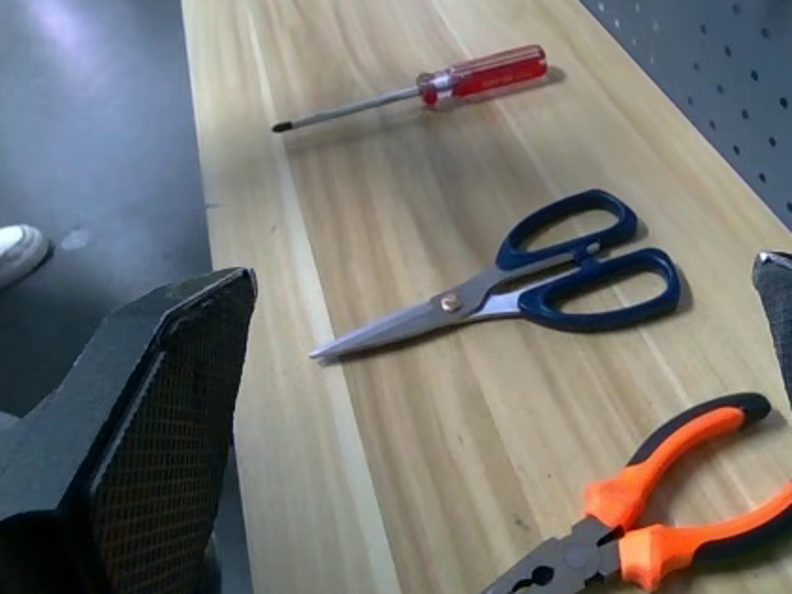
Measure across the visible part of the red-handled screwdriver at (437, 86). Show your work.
True size ≈ 18.5 cm
Edge pixels: (273, 129), (546, 58)
Size in the image = √((546 - 273)² + (129 - 58)²) = 282 px
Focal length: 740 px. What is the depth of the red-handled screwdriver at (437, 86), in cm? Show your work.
Distance = focal length × true size / size in the image = 740 × 18.5 / 282 = 48.5 cm
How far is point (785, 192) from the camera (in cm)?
37.2
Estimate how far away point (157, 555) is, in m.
0.07
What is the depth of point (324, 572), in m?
0.29
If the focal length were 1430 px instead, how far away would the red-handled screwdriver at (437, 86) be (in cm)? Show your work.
Distance = focal length × true size / size in the image = 1430 × 18.5 / 282 = 93.8 cm
